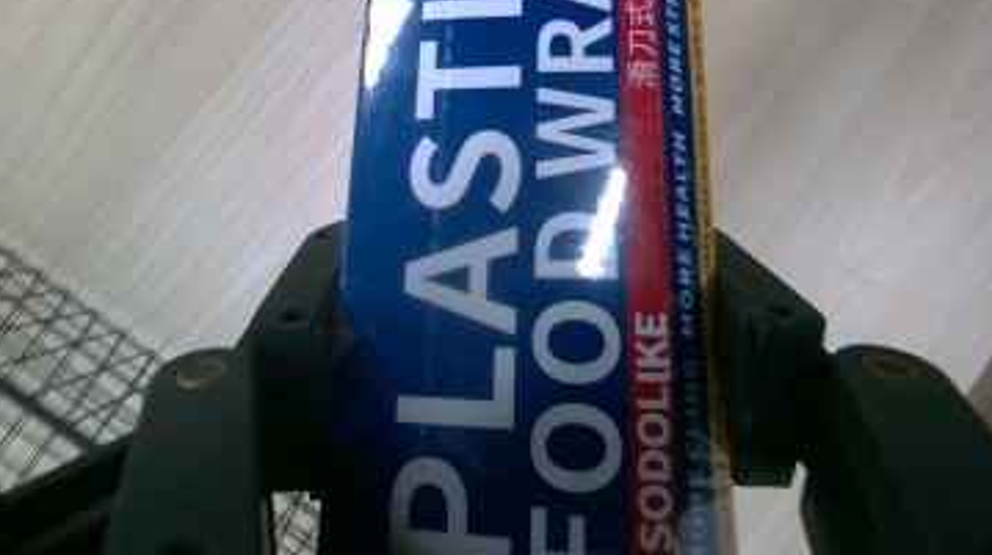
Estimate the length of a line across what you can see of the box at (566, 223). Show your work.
Actual size ≈ 4.6 cm
Edge pixels: (349, 223), (711, 223)
Size in pixels = 711 − 349 = 362 px
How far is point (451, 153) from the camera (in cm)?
7.8
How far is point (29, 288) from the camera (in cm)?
23.2
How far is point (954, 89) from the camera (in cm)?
24.7
